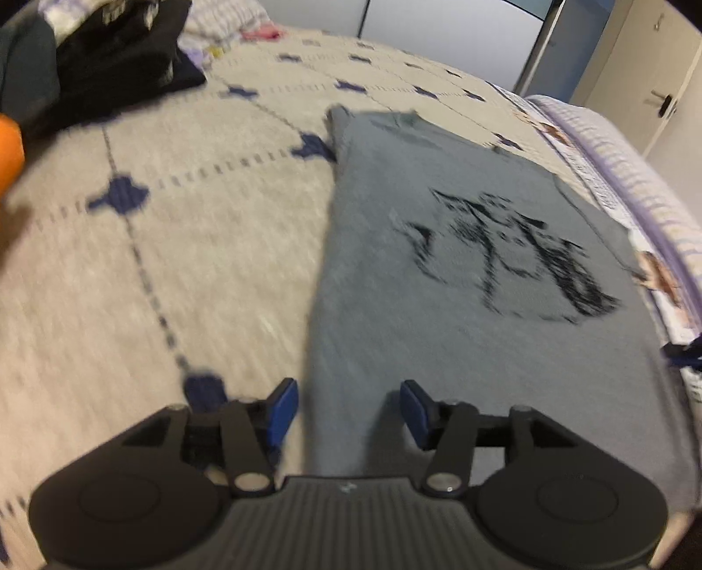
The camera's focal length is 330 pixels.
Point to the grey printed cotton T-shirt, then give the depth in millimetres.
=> <461, 272>, 234 mm
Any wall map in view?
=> no
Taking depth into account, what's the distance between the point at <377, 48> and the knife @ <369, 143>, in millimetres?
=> no knife in this image
